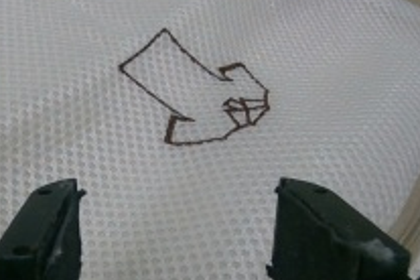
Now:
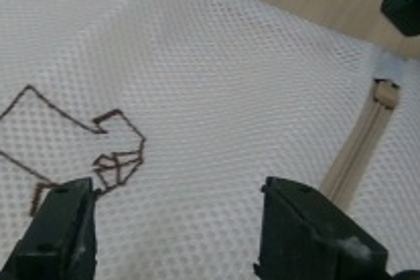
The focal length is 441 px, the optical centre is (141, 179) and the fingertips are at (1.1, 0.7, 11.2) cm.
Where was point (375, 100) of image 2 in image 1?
out of view
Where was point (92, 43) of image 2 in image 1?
[220, 0]
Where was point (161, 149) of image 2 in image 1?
[283, 100]
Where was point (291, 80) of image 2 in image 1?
[401, 58]
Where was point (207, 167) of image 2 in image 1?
[324, 121]
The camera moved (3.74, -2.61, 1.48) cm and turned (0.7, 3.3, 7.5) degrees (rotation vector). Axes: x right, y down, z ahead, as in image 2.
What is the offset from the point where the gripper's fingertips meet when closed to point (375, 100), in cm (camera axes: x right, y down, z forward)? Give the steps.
In image 1: out of view, so can't triangulate
Estimated depth ≈ 21.1 cm
Right of the camera = (x − centre x) × depth ÷ focal length = (375 − 141) × 21.1 ÷ 441 = 11.2 cm
Down from the camera = (y − centre y) × depth ÷ focal length = (100 − 179) × 21.1 ÷ 441 = -3.8 cm
Offset = (right, down, depth) − fingertips = (11.2, -3.8, 21.1) − (1.1, 0.7, 11.2) = (10.1, -4.5, 9.9) cm
Between the fingers? no
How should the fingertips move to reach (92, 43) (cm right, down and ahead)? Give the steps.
In image 1: (220, 0)
Lens distortion: small
Without the rotation = (220, 0) rotated by (-0.7, -3.3, -7.5) degrees = (170, 0)
Parallax in x = 170 − 92 = 78 px
Pixels from centre = 170 − 141 = 29 px
Depth = (focal length × move right − pixels from centre × move ahead) ÷ parallax = (441 × 3.74 − 29 × 1.48) ÷ 78 = (1649.34 − 42.92) ÷ 78 = 1606.42 ÷ 78 = 20.6 cm
Right of the camera = (x − centre x) × depth ÷ focal length = (92 − 141) × 20.6 ÷ 441 = -2.3 cm
Down from the camera = (y − centre y) × depth ÷ focal length = (43 − 179) × 20.6 ÷ 441 = -6.4 cm
Offset = (right, down, depth) − fingertips = (-2.3, -6.4, 20.6) − (1.1, 0.7, 11.2) = (-3.4, -7.1, 9.4) cm
Between the fingers? no
